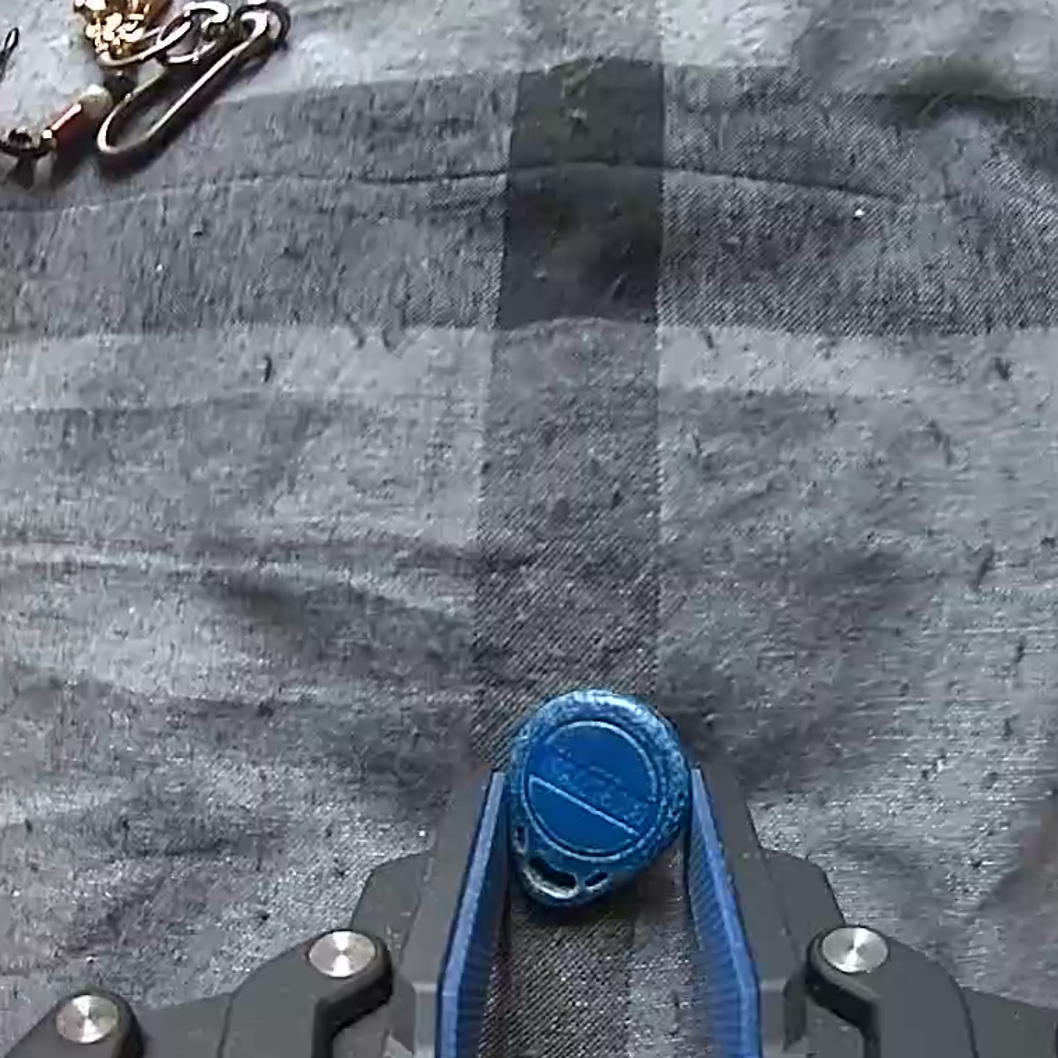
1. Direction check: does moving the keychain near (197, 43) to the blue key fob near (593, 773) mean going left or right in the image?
right
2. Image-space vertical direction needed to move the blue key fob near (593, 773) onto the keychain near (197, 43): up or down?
up
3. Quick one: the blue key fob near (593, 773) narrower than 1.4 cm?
No
